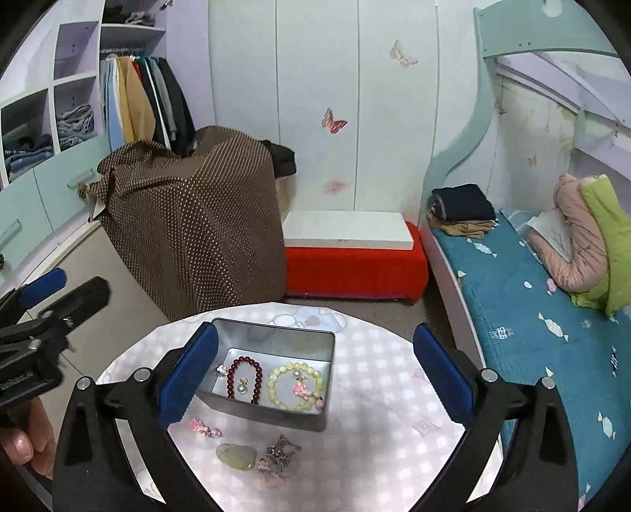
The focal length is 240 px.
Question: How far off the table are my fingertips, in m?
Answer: 0.168

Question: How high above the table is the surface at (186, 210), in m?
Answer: 0.064

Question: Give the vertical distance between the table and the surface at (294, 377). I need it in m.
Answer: 0.000

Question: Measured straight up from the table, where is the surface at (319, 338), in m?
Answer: 0.056

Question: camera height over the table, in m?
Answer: 0.273

